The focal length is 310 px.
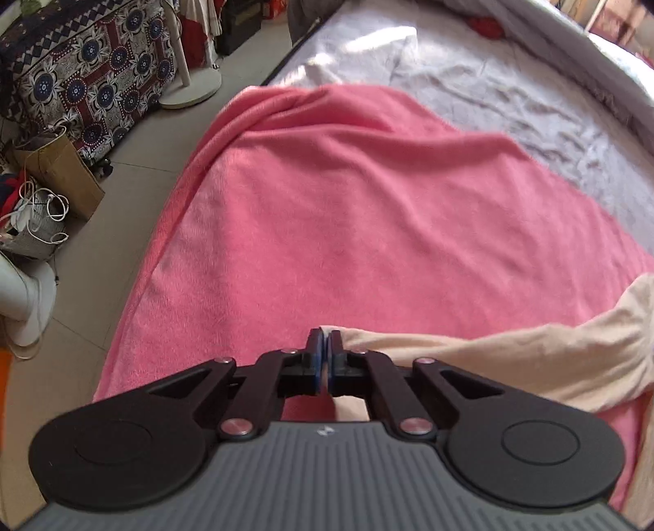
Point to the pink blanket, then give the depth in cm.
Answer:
(348, 204), 22.6 cm

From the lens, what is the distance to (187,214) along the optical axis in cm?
22.4

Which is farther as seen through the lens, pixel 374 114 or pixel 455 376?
pixel 374 114

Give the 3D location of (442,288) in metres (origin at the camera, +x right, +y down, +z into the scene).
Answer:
(0.084, 0.017, 0.216)

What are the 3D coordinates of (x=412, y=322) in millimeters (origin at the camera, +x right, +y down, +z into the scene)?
(56, 38, 199)

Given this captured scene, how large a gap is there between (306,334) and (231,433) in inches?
4.87

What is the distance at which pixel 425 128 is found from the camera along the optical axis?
0.297m

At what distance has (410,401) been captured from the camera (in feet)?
0.230

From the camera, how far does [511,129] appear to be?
34.2 cm

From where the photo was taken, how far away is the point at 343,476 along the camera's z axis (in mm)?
46

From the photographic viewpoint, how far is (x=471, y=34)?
0.491 metres

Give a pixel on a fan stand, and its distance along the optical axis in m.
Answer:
[188,82], 1.035 m

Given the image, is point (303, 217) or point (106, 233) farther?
point (106, 233)

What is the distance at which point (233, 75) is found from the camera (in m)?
1.141

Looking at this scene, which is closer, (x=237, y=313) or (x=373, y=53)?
(x=237, y=313)

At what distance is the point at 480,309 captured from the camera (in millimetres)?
214

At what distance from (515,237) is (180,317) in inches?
11.38

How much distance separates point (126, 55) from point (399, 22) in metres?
0.916

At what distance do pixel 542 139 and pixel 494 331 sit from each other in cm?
34.2

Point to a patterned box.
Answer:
(82, 74)
